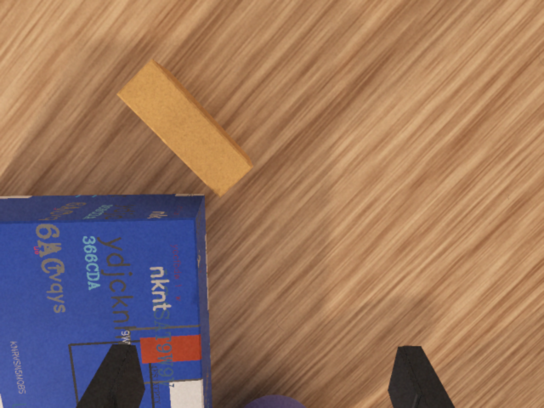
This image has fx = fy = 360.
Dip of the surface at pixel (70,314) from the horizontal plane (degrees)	0
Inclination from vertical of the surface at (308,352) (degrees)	90
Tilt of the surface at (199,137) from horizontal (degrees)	0
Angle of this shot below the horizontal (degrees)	75
